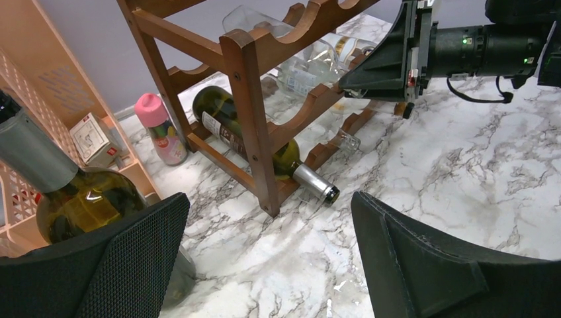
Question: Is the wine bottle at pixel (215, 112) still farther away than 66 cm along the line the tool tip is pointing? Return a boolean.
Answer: false

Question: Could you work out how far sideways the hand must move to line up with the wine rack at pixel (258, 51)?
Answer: 1.3 cm left or so.

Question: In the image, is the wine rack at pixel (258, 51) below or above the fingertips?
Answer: The wine rack at pixel (258, 51) appears above the fingertips in the image.

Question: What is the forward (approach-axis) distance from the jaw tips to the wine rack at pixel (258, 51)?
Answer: 14.8 cm.

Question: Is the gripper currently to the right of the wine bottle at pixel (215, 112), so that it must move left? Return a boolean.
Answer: true

